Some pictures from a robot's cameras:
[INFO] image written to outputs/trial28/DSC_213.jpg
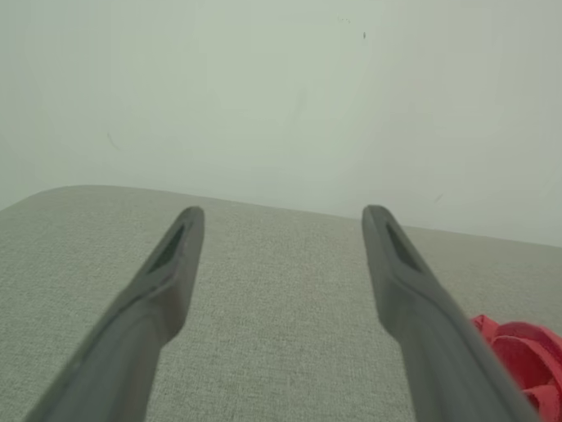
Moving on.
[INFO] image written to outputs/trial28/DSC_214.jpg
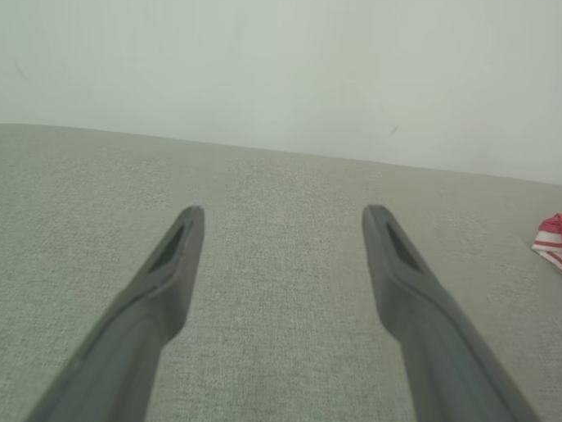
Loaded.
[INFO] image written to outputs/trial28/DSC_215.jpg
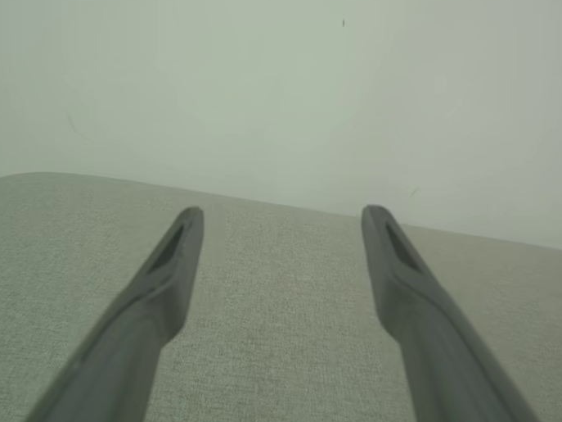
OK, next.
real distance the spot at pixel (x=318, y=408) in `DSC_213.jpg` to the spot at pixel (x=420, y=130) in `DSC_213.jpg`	54.1 centimetres
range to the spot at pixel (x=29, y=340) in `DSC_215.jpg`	25.7 centimetres
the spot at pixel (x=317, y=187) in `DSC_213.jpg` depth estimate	72.0 centimetres
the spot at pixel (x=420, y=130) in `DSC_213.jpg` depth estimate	67.7 centimetres
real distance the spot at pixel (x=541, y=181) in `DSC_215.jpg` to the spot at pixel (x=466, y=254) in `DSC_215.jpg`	35.1 centimetres
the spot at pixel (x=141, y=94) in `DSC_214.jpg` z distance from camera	61.9 centimetres
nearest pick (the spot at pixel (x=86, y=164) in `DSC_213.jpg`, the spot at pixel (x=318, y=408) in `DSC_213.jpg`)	the spot at pixel (x=318, y=408) in `DSC_213.jpg`
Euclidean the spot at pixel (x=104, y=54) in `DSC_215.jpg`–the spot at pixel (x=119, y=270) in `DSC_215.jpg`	42.7 centimetres
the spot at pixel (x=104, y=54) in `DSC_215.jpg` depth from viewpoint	61.1 centimetres
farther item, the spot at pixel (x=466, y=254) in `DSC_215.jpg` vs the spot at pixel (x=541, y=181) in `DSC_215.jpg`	the spot at pixel (x=541, y=181) in `DSC_215.jpg`
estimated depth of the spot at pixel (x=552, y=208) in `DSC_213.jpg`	72.0 centimetres
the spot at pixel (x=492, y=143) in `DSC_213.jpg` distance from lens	68.2 centimetres
